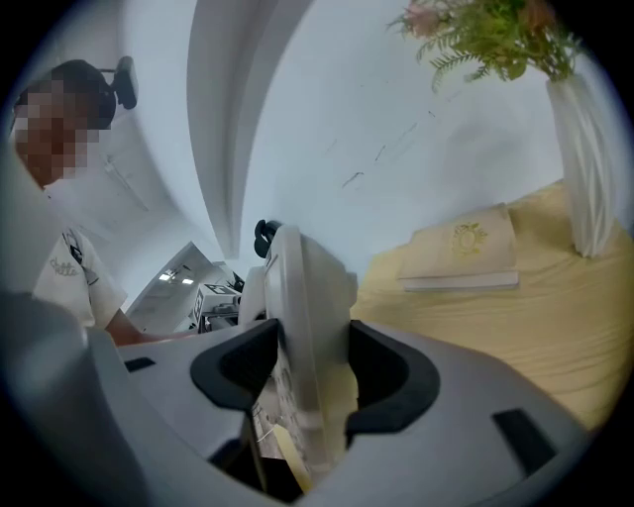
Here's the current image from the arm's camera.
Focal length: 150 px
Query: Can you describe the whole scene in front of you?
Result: My gripper's black-tipped jaws are around a pale, whitish object in the middle of the view. To the right, a table with a yellow covering holds a beige book-like item and a white ribbed vase of flowers and greenery against a white wall. On the left is a person in a white top with a blurred-out face, with a bright room behind them.
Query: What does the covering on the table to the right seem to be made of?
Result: It seems to be made of fabric, as it has soft wrinkles across it.
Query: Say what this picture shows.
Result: It shows a gripper closing around a pale object beside a yellow-covered table with a vase of flowers, while a person in a white top is at the left.
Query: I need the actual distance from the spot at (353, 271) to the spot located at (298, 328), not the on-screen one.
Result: 0.652 metres.
